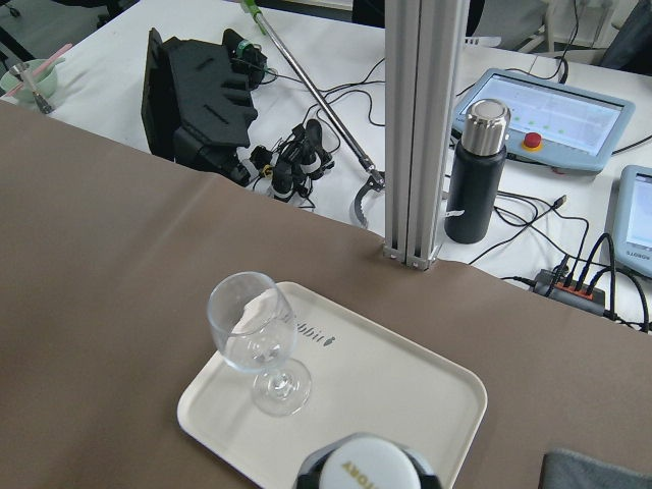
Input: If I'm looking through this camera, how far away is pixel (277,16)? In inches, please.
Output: 51.7 inches
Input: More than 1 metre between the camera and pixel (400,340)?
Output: no
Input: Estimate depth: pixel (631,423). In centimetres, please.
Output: 49.6 centimetres
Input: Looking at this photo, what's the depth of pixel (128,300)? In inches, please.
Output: 26.0 inches
